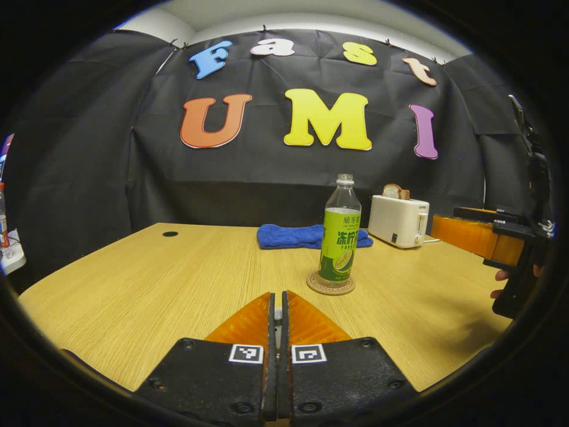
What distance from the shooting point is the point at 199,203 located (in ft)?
2.285

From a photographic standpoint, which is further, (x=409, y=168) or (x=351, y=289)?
(x=409, y=168)

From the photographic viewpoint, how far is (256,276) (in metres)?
0.337

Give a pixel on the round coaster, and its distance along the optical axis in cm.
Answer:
[331,284], 29.5 cm

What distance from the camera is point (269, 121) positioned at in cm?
66.0

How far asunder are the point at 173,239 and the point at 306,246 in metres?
0.399

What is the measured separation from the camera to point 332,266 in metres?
0.287

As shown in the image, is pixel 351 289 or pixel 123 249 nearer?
pixel 351 289

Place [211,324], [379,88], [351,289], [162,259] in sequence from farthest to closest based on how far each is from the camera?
[379,88] > [162,259] > [351,289] > [211,324]

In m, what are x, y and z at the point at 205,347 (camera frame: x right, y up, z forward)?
(-0.035, -0.070, 0.060)

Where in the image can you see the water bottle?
[339,244]

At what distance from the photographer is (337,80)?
61.5cm

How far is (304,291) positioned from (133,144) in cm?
95.7

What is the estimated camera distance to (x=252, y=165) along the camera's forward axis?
674 mm

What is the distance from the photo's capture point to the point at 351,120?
63.5 centimetres

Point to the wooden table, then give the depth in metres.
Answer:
[147, 284], 0.242 metres

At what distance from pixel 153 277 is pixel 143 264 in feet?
0.233

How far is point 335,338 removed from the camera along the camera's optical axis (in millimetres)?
77

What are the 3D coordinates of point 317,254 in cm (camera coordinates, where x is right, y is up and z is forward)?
(8.4, -11.6, 46.5)

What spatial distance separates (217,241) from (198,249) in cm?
8.1
